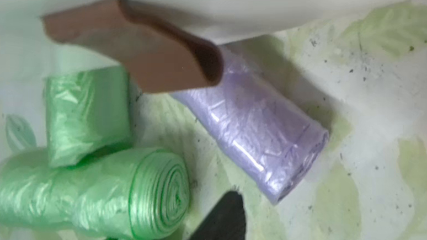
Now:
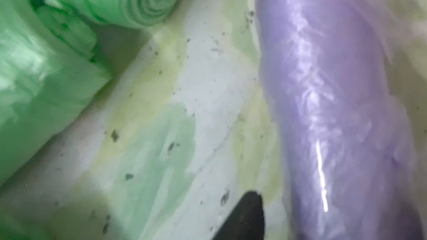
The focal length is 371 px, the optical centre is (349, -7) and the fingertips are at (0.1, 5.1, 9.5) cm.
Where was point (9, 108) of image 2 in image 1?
out of view
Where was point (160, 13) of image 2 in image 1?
[180, 217]
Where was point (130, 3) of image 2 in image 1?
[158, 226]
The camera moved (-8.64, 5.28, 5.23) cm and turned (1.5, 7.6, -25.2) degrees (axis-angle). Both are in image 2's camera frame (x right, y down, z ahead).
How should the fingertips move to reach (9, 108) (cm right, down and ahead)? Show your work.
Same point in image 1: out of view, so can't triangulate
Depth by eye: about 9.6 cm
Right of the camera: about -8.8 cm
Down from the camera: about 2.8 cm
From the fingertips = (right, down, depth) - fingertips = (-8.8, 2.8, 9.6) - (0.1, 5.1, 9.5) = (-8.9, -2.3, 0.1) cm
Between the fingers? no
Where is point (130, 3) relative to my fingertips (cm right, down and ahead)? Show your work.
Same point in image 1: (158, 226)
Lens distortion: small
Corrected for the turn = (158, 226) rotated by (-1.5, -7.6, 25.2) degrees = (-8, 136)
Parallax in x = -8 - 130 = -138 px
Pixels from centre = -8 - 349 = -357 px
Depth = (focal length * move right - pixels from centre * move ahead) / parallax = (371 * (-8.64) - (-357) * 5.23) / (-138) = (-3205.44 - (-1867.11)) / (-138) = -1338.33 / (-138) = 9.7 cm
Right of the camera = (x - centre x) * depth / focal length = (130 - 349) * 9.7 / 371 = -5.7 cm
Down from the camera = (y - centre y) * depth / focal length = (3 - (-7)) * 9.7 / 371 = 0.3 cm
From the fingertips = (right, down, depth) - fingertips = (-5.7, 0.3, 9.7) - (0.1, 5.1, 9.5) = (-5.8, -4.8, 0.2) cm
Between the fingers? no
